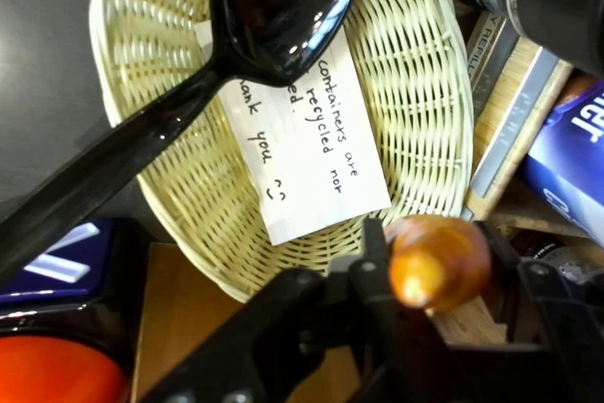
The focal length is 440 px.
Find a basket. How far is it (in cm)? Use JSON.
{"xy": [425, 107], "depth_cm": 24.5}
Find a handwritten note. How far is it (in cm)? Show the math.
Position in the image: (326, 203)
Edges: (243, 157), (367, 116)
Size in pixels = √((367 − 243)² + (157 − 116)²) = 131 px
True size ≈ 8.0 cm
Distance from the camera = focal length × true size / size in pixels = 440 × 8.0 / 131 = 26.9 cm
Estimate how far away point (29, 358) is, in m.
0.205
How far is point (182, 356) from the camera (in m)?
0.224
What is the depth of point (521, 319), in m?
0.126
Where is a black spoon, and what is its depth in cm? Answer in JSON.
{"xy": [174, 113], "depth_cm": 19.6}
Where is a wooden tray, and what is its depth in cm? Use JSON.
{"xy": [503, 98], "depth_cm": 24.8}
